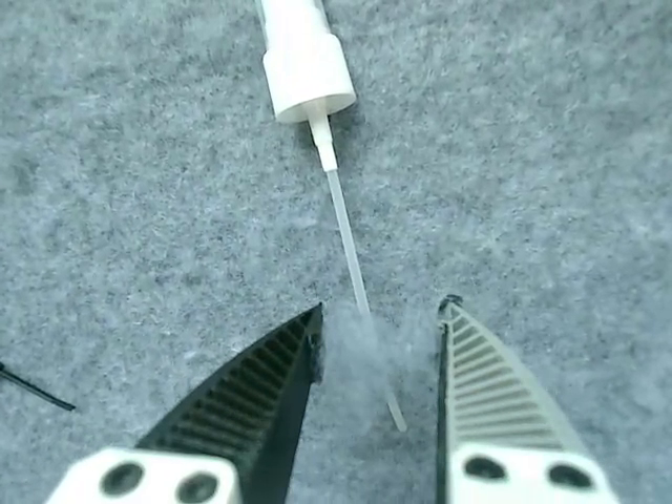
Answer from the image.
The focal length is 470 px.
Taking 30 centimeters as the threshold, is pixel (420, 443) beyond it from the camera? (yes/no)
No
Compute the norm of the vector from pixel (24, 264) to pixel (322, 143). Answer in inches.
4.5 inches
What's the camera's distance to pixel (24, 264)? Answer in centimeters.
16.6 centimeters
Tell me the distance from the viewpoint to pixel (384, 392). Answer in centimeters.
15.4 centimeters
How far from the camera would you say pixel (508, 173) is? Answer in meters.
0.138 meters
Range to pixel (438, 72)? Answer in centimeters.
13.6 centimeters
